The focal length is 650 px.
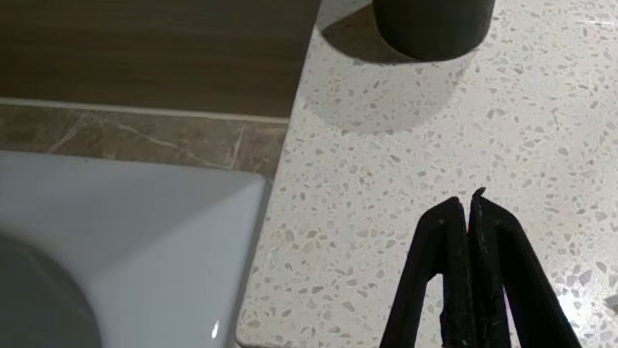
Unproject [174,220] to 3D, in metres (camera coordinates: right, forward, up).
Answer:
(-0.114, 0.588, -0.043)

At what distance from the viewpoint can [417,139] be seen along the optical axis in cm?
31.2

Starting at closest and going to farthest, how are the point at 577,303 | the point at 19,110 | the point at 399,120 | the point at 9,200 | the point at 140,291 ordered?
1. the point at 577,303
2. the point at 399,120
3. the point at 140,291
4. the point at 9,200
5. the point at 19,110

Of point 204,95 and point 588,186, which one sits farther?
point 204,95

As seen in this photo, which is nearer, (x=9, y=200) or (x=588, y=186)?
(x=588, y=186)

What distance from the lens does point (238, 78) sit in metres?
0.633

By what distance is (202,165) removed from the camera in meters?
0.659

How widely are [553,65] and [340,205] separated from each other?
135 mm

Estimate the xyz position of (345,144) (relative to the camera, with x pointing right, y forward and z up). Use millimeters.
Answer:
(19, 317, 13)

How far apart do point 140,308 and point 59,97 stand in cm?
28.0

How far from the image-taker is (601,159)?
0.290 metres

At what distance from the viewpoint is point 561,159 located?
29.3cm

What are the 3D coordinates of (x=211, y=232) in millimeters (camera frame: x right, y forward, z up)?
(-81, 574, -52)

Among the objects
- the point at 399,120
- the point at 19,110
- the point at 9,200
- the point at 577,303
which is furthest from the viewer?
the point at 19,110

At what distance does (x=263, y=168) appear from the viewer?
64.5 cm

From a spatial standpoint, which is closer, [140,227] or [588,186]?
[588,186]

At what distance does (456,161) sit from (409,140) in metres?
0.026

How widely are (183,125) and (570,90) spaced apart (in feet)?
1.487

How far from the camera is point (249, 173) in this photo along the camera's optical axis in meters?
0.611

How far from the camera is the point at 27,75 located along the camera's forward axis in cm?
70.0

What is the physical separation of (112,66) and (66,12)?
65 millimetres

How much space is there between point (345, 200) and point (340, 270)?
36 mm

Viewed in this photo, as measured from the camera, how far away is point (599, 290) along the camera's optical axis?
0.830 feet
